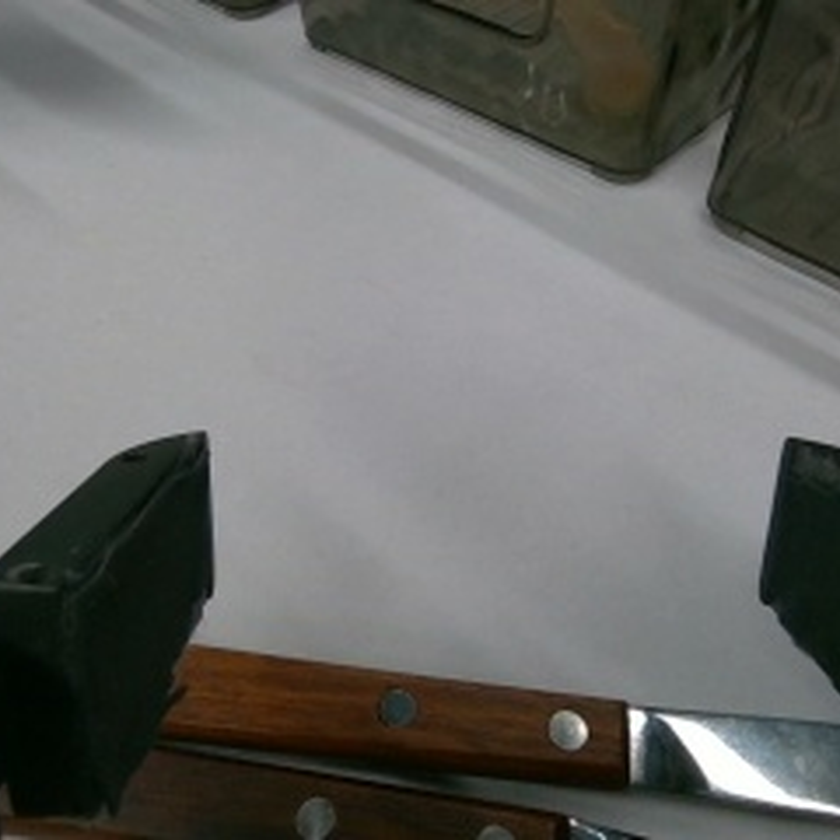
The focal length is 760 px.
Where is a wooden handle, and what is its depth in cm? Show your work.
Position in the image: (267, 701)
Endpoints: (187, 693), (625, 744)
Size in the image = √((625 − 187)² + (744 − 693)²) = 441 px
True size ≈ 7.0 cm
Depth = focal length × true size ÷ size in the image = 760 × 7.0 ÷ 441 = 12.1 cm
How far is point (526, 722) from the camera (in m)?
0.12
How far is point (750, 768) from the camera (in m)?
0.12
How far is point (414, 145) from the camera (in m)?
0.24
